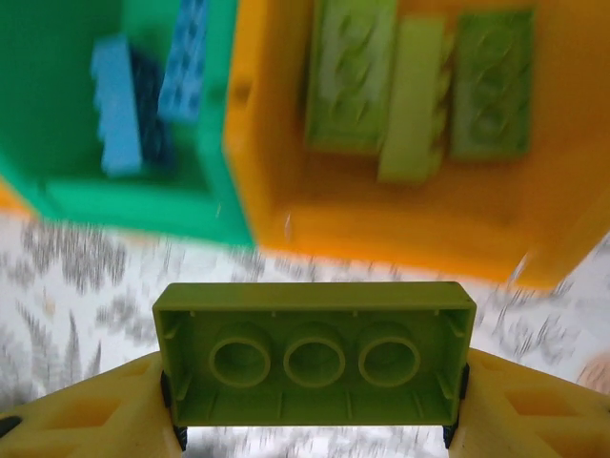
**Question:** Which sits further from the lens, the lime-green brick seen at (315, 358) or the spot at (511, 40)?
**Answer:** Probably the spot at (511, 40).

**Question:** Which sits further from the lens, the spot at (173, 293) or the spot at (426, 81)?
**Answer:** Probably the spot at (426, 81).

**Question:** Which sits further from the lens, the spot at (317, 418) or the spot at (541, 93)?
**Answer:** Probably the spot at (541, 93).

**Question:** Which sits further from the lens, the spot at (568, 171) or the spot at (66, 38)?
**Answer:** Probably the spot at (66, 38).

**Question:** how far is the lime-green brick seen at (315, 358) from the spot at (66, 38) in real life
**Answer:** Roughly 0.197 meters in a straight line.

**Question:** Between the spot at (511, 40) and the spot at (173, 293), what's the distance?
**Answer:** It comes to 0.169 meters.

